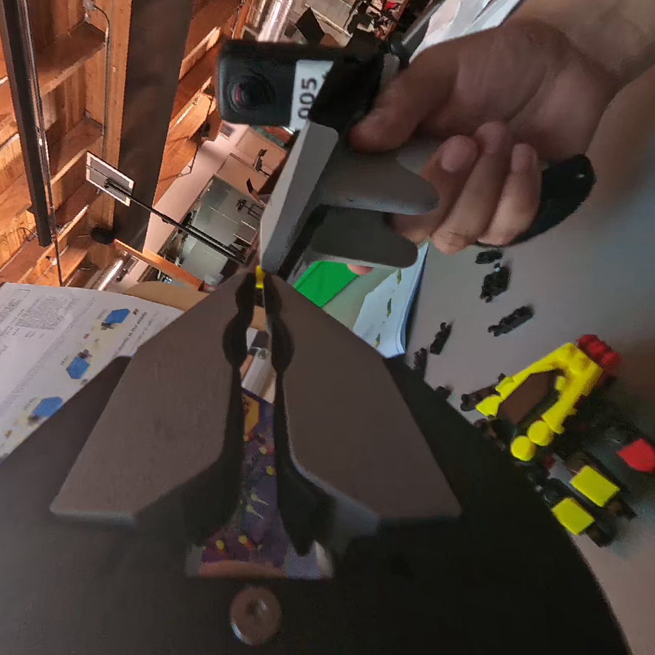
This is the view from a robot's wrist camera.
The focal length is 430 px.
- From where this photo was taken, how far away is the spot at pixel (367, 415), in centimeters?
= 8.4
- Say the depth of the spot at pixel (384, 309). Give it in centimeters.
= 41.9
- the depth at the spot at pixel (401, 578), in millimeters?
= 61
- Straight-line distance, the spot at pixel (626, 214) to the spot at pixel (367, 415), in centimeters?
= 20.2
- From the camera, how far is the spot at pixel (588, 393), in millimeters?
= 156
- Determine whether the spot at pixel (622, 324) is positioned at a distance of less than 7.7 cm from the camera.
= Nope
